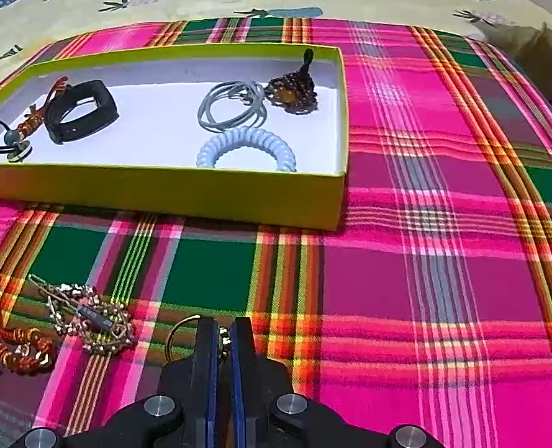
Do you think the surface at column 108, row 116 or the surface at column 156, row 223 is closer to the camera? surface at column 156, row 223
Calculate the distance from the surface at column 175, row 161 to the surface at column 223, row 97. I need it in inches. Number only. 3.0
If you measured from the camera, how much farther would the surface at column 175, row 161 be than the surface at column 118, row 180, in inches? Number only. 1.8
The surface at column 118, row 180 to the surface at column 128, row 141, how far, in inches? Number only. 2.9
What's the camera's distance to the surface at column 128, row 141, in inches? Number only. 9.2
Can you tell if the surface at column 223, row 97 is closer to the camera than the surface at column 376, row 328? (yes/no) no
